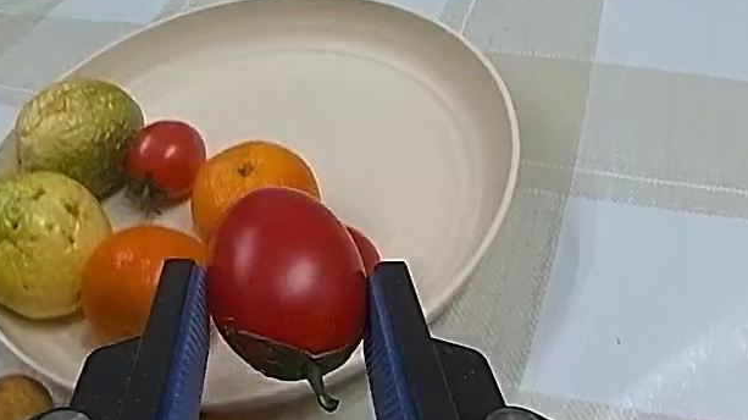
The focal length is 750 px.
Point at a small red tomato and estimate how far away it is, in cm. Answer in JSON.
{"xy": [164, 159], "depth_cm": 27.0}
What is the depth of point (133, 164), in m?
0.273
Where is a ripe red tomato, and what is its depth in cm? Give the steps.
Position in the image: (288, 275)
Opposite edges: (249, 365), (333, 214)
Apparent size = sqrt((333 - 249)**2 + (365 - 214)**2) = 173 px
Physical size ~ 2.9 cm
Distance = focal length * physical size / apparent size = 750 * 2.9 / 173 = 12.6 cm
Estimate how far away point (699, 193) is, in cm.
23.1
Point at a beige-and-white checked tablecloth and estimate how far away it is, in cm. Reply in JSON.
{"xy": [737, 116], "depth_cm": 25.3}
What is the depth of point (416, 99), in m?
0.293
